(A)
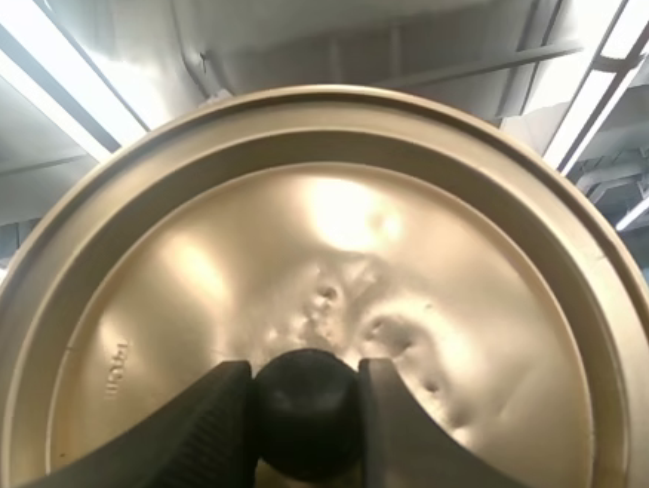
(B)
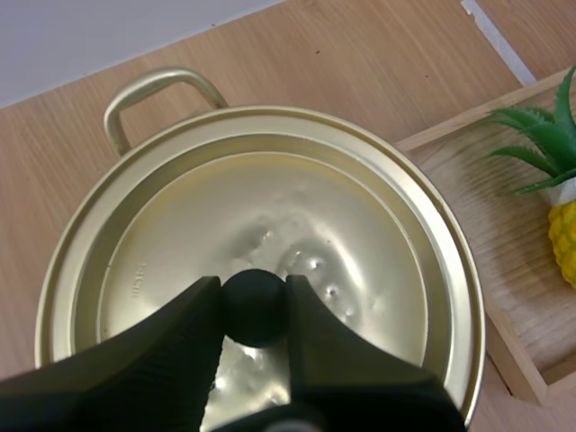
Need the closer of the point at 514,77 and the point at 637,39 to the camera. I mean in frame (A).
the point at 637,39
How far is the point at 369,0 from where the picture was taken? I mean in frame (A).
2.16 m
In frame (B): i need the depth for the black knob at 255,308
0.12 m
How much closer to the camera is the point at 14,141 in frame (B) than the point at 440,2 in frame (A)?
1.95 m
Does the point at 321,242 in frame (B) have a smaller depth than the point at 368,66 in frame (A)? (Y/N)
Y
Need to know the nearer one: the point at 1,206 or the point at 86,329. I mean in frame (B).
the point at 86,329
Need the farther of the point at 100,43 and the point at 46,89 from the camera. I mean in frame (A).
the point at 100,43
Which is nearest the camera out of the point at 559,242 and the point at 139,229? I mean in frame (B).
the point at 139,229
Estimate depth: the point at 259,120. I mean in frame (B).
0.16 m
